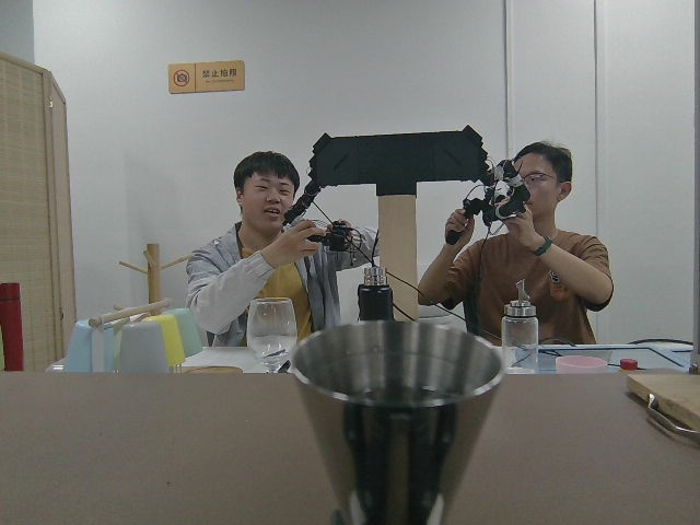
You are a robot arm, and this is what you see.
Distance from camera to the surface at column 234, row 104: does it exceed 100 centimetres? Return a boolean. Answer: True
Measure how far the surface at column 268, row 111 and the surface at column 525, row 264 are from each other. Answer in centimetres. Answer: I get 159.0 centimetres.
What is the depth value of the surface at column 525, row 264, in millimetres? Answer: Roughly 1629 millimetres.
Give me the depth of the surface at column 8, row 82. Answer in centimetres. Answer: Maybe 167.4 centimetres.
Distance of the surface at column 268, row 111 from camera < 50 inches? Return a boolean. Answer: False
